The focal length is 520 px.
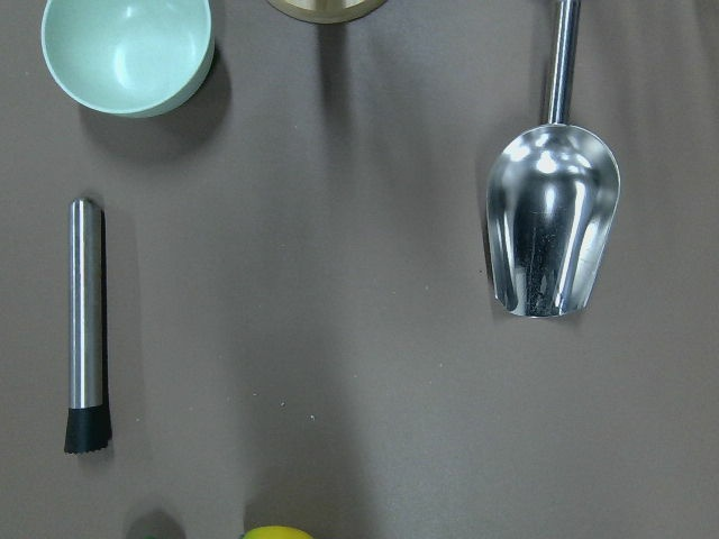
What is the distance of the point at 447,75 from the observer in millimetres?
437

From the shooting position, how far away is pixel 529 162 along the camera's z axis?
1.282 feet

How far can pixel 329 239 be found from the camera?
434mm

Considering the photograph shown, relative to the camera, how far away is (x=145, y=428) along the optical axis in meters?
0.434

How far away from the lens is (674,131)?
16.60 inches

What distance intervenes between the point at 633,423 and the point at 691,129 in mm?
242

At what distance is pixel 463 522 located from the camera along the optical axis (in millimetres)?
414

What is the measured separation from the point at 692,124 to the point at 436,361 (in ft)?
0.931

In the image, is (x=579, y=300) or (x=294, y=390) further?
(x=294, y=390)

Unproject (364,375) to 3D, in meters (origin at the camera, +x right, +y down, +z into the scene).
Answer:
(0.003, 0.088, 0.426)

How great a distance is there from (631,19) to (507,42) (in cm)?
10.4

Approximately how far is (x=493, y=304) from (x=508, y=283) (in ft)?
0.084

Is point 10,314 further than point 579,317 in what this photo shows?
Yes

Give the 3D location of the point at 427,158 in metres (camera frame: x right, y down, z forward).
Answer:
(0.056, -0.091, 0.434)

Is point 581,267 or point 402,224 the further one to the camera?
point 402,224

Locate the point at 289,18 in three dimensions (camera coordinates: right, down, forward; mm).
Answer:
(-62, -215, 448)

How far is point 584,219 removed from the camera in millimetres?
392

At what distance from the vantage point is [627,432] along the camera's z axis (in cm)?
41.0

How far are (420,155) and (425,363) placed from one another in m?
0.172

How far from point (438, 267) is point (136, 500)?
1.038 feet

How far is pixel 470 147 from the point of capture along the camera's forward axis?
1.418ft
